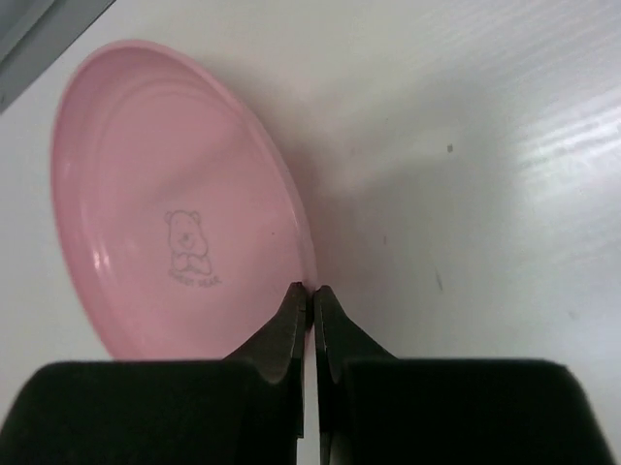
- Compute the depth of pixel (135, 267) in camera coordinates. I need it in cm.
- It's 24.3 centimetres away.
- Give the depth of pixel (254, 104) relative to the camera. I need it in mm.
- Depth: 200 millimetres.
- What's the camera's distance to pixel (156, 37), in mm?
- Its depth is about 216 millimetres.
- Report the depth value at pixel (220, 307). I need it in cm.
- It's 21.5 centimetres away.
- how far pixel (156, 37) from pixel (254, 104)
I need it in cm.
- They're about 7.5 centimetres apart.
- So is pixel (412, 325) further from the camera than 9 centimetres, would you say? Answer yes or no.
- Yes.
